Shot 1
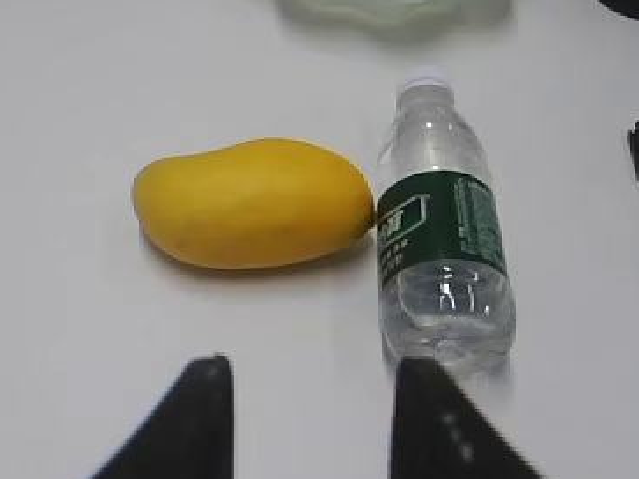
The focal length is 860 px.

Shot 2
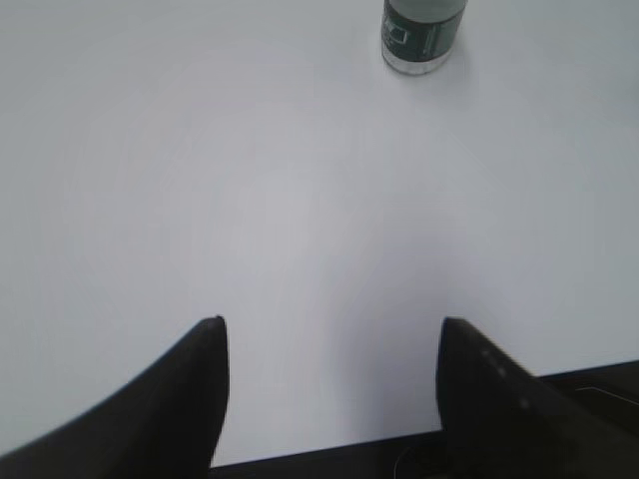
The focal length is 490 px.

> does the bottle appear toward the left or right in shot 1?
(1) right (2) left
(1) right
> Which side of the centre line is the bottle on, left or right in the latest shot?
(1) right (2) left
(1) right
